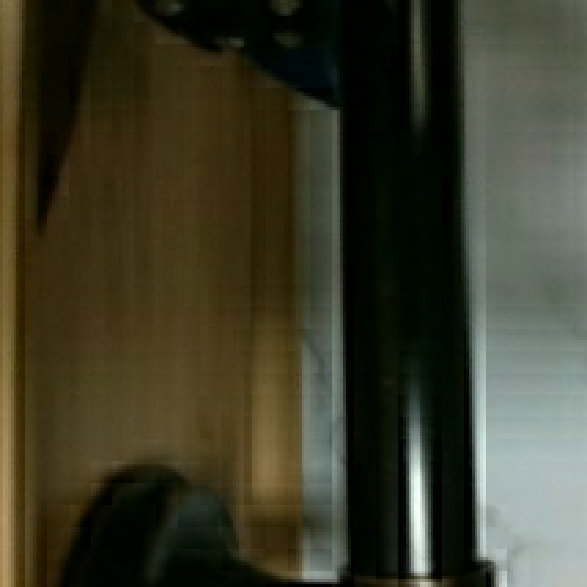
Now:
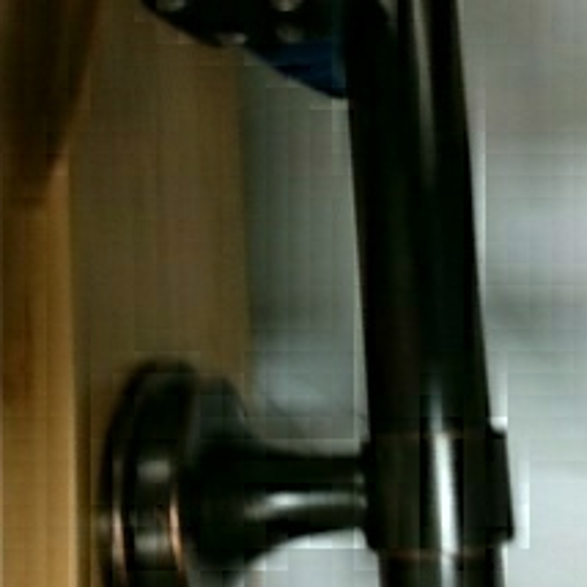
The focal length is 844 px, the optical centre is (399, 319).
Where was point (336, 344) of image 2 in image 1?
hidden
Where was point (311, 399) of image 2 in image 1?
hidden
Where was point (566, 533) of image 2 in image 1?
out of view
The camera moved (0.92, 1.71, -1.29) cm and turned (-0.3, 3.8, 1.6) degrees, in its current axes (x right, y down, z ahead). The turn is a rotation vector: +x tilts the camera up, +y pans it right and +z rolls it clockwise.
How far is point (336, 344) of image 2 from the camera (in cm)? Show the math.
Match in image 1: hidden, so can't triangulate
Depth by eye ≈ 23.2 cm
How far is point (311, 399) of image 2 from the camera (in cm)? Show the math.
Match in image 1: hidden, so can't triangulate
Depth by eye ≈ 23.1 cm
